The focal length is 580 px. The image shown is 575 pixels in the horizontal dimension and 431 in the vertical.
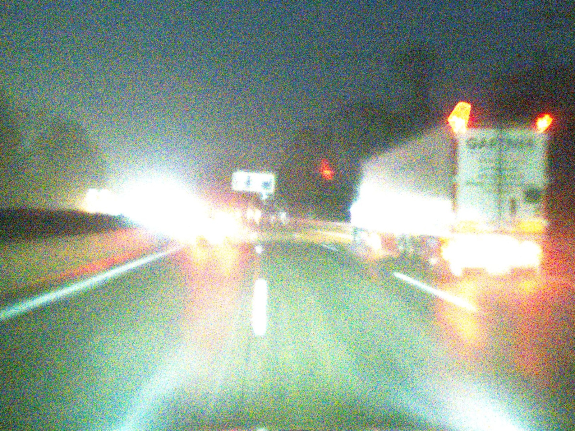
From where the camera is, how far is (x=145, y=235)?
86.8 ft

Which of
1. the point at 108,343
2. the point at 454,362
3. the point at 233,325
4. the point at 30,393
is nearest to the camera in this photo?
the point at 30,393

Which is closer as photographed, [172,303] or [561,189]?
[172,303]

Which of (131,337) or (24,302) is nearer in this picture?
(131,337)

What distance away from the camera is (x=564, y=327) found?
807 cm

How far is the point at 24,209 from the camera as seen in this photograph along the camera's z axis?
17.0 meters

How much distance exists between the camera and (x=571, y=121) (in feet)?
46.3

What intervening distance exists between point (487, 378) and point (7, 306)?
7659 mm

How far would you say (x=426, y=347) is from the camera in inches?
272

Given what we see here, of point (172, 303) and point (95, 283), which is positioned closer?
point (172, 303)

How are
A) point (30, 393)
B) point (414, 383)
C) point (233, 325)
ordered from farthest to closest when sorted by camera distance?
1. point (233, 325)
2. point (414, 383)
3. point (30, 393)

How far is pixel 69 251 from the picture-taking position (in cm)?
1582

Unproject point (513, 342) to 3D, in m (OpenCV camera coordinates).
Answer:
(2.89, 1.54, 7.39)

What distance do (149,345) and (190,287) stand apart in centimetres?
579

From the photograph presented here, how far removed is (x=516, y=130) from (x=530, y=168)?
0.96 m

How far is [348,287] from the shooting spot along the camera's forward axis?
1261cm

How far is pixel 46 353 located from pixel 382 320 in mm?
4619

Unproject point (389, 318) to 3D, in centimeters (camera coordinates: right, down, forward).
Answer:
(157, 150, 889)

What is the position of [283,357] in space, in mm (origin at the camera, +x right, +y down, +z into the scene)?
(-50, 1496, 6396)

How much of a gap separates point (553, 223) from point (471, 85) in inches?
150

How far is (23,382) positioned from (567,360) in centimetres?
553

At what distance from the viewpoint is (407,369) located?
19.3 ft

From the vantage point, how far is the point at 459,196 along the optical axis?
14.1m
